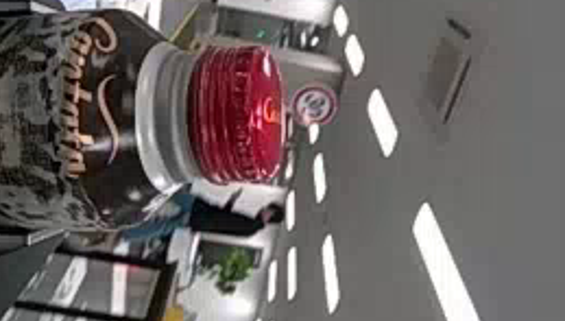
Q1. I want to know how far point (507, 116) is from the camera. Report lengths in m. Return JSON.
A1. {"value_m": 2.93}

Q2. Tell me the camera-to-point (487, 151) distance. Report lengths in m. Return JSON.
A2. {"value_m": 3.09}

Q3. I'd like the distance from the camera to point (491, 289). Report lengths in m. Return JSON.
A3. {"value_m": 2.87}

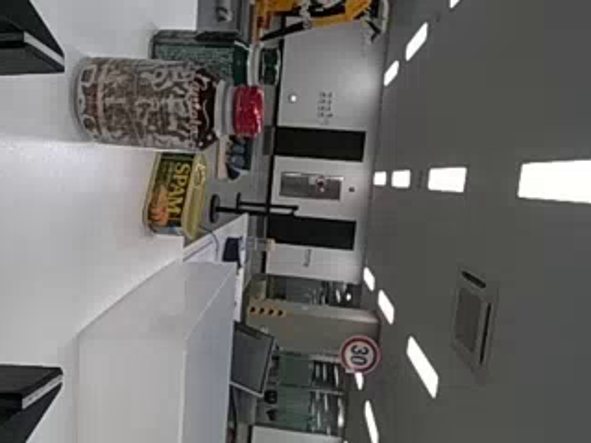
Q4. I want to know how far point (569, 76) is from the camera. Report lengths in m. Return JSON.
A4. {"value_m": 2.84}

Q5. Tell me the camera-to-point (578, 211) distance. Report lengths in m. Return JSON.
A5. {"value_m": 2.66}

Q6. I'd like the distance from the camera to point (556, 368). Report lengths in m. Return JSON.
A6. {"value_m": 2.73}

